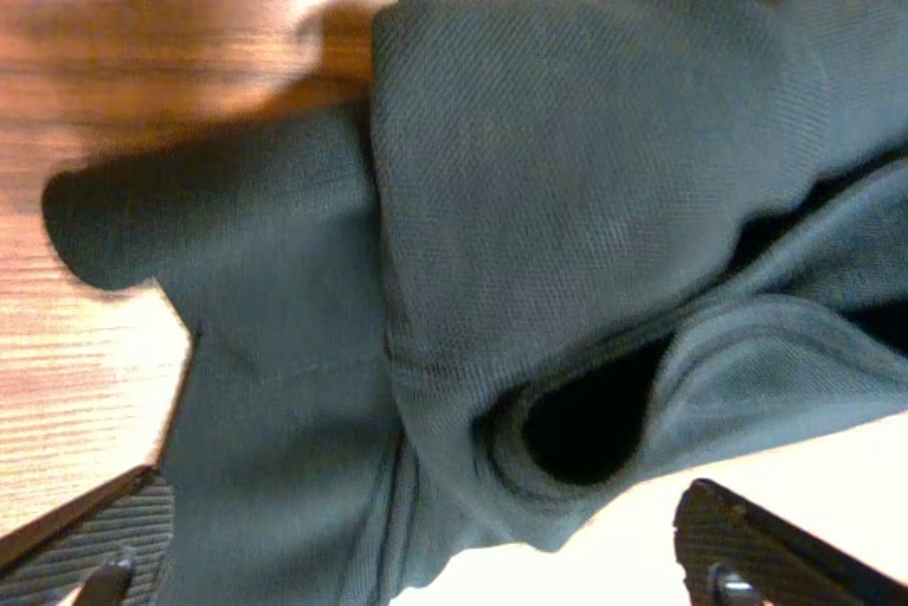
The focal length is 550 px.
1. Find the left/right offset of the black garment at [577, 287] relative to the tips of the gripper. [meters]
right by 0.023 metres
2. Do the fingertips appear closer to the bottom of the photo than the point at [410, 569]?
no
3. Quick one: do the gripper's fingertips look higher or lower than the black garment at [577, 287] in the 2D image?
lower
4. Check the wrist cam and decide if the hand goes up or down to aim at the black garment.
up
